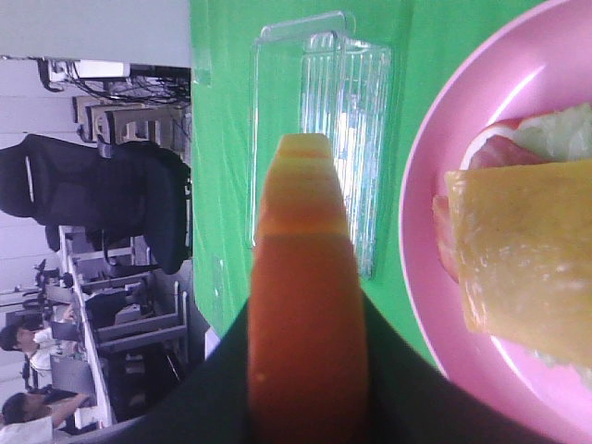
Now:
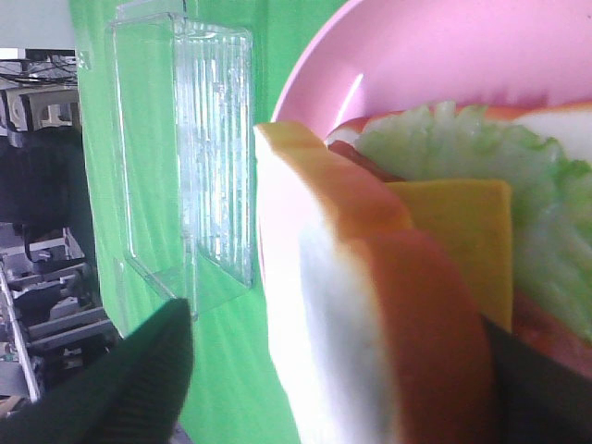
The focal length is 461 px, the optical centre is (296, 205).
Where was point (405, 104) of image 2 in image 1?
[557, 107]
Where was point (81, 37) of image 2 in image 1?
[201, 55]
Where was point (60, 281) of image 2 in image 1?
[125, 288]
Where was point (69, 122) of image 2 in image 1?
[146, 139]
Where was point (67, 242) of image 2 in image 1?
[134, 252]
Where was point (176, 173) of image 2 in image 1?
hidden
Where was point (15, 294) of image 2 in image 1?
[85, 297]
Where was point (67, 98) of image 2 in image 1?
[148, 116]
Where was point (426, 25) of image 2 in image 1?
[584, 40]
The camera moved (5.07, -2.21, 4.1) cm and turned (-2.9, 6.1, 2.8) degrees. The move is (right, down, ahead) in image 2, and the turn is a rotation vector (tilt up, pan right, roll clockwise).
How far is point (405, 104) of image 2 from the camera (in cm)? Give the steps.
In image 1: (557, 107)
Lens distortion: small
With the camera's turn undone = (557, 107) rotated by (2.9, -6.1, -2.8) degrees = (493, 77)
Disparity in x = 493 - 405 = 88 px
Pixels from centre = 493 - 296 = 197 px
Depth = (focal length × move right - pixels from centre × move ahead) / disparity = (461 × 5.07 - 197 × 4.1) / 88 = (2337.27 - 807.7) / 88 = 1529.57 / 88 = 17.4 cm
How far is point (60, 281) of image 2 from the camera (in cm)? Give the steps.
In image 1: (125, 288)
Lens distortion: small
With the camera's turn undone = (125, 288) rotated by (2.9, -6.1, -2.8) degrees = (72, 277)
Disparity in x = 72 - 60 = 12 px
Pixels from centre = 72 - 296 = -224 px
Depth = (focal length × move right - pixels from centre × move ahead) / disparity = (461 × 5.07 - (-224) × 4.1) / 12 = (2337.27 - (-918.4)) / 12 = 3255.67 / 12 = 271.3 cm
